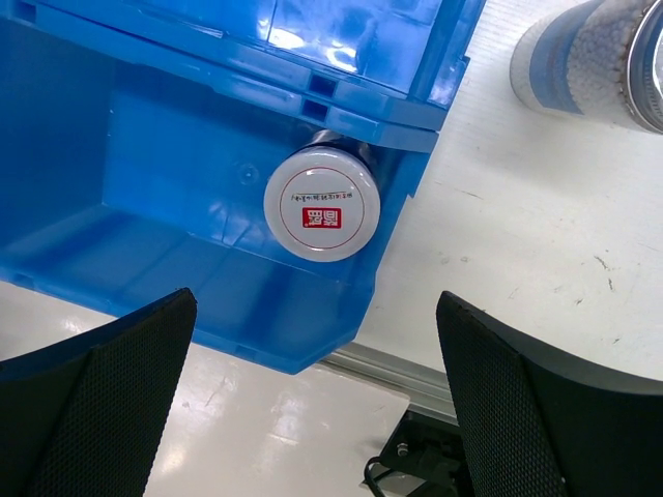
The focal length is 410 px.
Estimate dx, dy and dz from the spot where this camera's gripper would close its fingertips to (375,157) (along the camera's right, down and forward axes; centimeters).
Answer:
(3.4, -7.7, 10.5)

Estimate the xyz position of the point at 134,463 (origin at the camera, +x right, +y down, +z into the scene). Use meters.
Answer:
(-0.052, 0.055, 0.105)

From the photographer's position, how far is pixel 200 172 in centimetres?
30.7

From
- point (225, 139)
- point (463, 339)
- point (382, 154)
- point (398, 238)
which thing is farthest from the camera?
point (398, 238)

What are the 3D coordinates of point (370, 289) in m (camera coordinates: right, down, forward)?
(0.027, 0.025, 0.288)

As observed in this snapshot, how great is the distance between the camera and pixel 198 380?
15.24 inches

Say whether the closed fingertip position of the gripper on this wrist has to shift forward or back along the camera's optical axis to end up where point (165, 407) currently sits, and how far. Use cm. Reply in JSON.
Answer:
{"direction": "back", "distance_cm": 2.5}

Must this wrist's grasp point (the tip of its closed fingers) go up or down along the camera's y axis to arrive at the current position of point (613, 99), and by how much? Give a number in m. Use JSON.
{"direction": "up", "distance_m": 0.076}

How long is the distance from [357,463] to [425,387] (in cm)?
11.4

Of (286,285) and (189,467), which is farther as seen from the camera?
(189,467)

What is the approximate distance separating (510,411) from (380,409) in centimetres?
31.0

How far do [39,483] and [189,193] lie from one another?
263mm

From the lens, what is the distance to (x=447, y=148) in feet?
0.937

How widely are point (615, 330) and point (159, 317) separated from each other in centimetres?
35.5

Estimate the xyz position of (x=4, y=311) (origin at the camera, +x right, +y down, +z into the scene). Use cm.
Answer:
(-31.0, 5.3, 37.9)

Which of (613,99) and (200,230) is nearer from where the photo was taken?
(613,99)

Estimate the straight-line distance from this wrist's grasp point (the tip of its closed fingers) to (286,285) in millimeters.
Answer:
160

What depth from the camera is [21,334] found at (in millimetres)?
389

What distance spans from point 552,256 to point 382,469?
0.265m

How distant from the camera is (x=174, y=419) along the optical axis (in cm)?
41.2

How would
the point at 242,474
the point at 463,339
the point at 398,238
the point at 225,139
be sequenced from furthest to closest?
the point at 242,474 → the point at 398,238 → the point at 225,139 → the point at 463,339

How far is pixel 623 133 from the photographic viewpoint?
0.884 feet

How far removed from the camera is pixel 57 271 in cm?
24.2

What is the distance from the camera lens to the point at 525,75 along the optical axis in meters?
0.235

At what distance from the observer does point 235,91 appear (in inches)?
7.11

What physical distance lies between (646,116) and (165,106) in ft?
0.920

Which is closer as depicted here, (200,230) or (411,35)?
(411,35)
